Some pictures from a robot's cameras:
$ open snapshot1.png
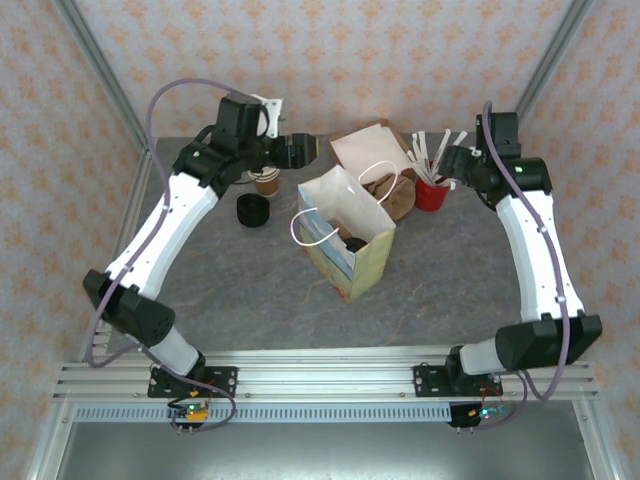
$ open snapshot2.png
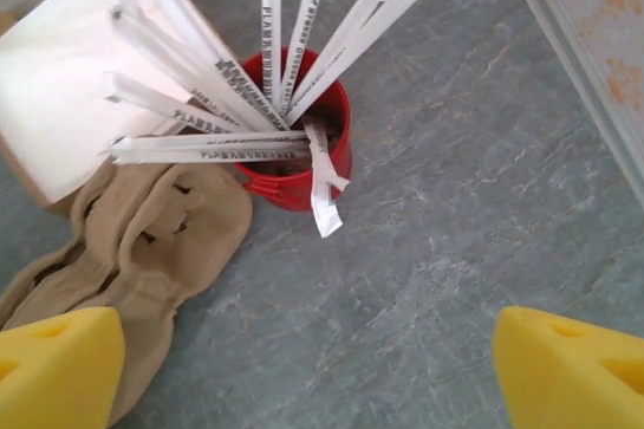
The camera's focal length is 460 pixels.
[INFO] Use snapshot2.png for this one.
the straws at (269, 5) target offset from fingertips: 2.4 cm left, 2.8 cm up, 24.5 cm forward
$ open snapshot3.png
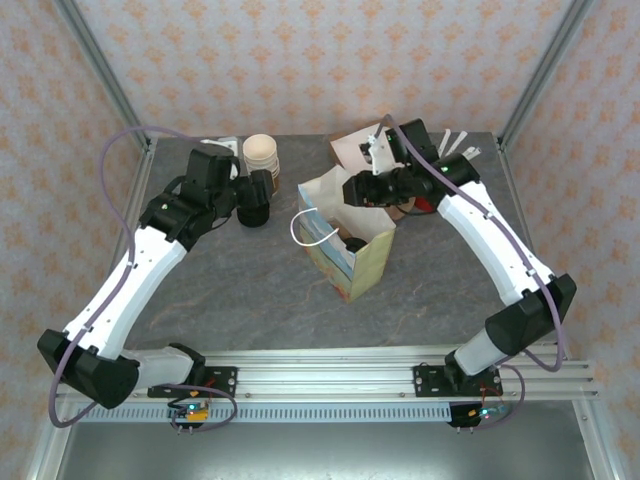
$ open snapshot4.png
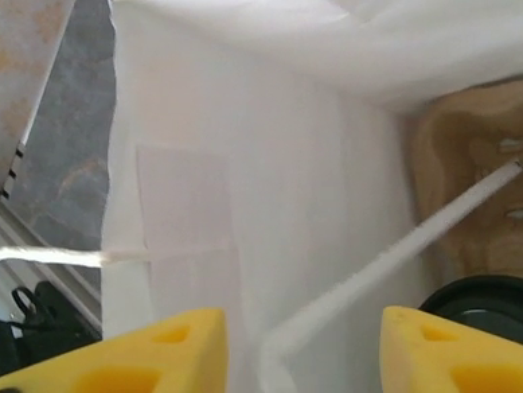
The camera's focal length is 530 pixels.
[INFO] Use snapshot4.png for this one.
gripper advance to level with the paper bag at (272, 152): 12.8 cm
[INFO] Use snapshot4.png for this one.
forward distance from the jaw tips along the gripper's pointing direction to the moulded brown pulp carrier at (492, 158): 22.9 cm
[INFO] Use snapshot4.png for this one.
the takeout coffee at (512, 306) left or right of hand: Right
